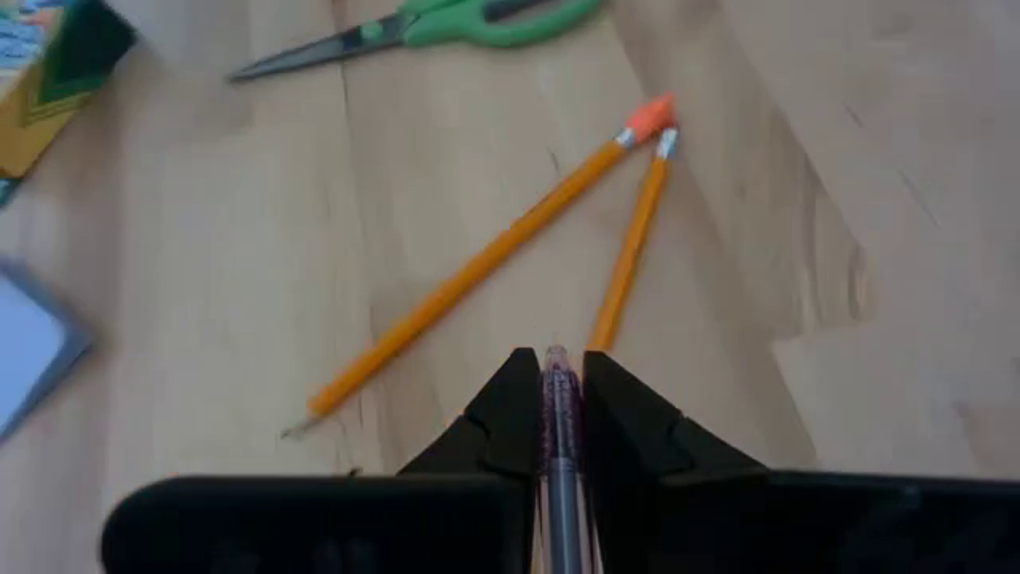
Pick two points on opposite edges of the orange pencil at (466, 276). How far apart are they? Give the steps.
True span ≈ 20.2 cm
Edge pixels: (284, 433), (670, 102)
Span in the image = √((670 - 284)² + (433 - 102)²) = 508 px
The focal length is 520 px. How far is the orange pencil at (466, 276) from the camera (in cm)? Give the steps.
Distance = focal length × true span / span in the image = 520 × 20.2 / 508 = 20.7 cm
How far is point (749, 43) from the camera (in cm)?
23.1
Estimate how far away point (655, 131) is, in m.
0.218
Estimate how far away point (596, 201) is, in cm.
21.0
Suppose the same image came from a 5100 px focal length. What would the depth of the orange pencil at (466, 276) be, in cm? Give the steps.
Distance = focal length × true span / span in the image = 5100 × 20.2 / 508 = 202.8 cm
